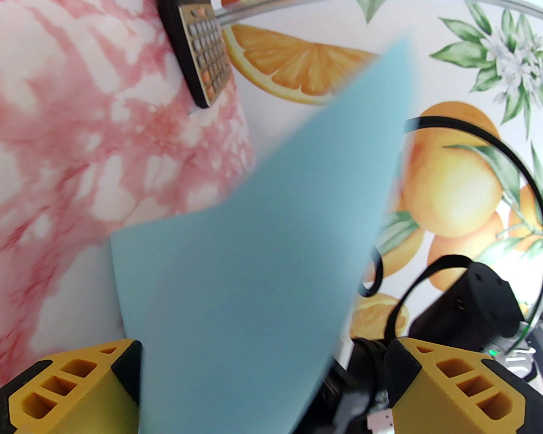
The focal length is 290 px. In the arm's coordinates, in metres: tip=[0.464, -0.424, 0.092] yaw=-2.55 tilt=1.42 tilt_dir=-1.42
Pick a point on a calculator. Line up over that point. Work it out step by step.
Calculator: pixel (191, 24)
Going straight down, the gripper lands at: (94, 345)
Offset right in the image ≈ -0.047 m (measured in the arm's xy plane; from this camera angle, the point appears right of the landing spot)
Offset up in the image ≈ 0.278 m
Image right, in the arm's axes = (cos(yaw), sin(yaw)) = (cos(-2.55), sin(-2.55)) = (-0.830, -0.558)
Image up, in the arm's axes = (-sin(yaw), cos(yaw)) = (0.558, -0.830)
Move = offset right × image right + offset up × image up = -0.047 × (-0.830, -0.558) + 0.278 × (0.558, -0.830) = (0.194, -0.205) m
Target = tip + move = (0.464, -0.424) + (0.194, -0.205) = (0.658, -0.629) m
Distance to move = √(0.194² + (-0.205)²) = 0.282 m
Already lined up (within 0.02 m)? 0.282 ≥ 0.02, so no
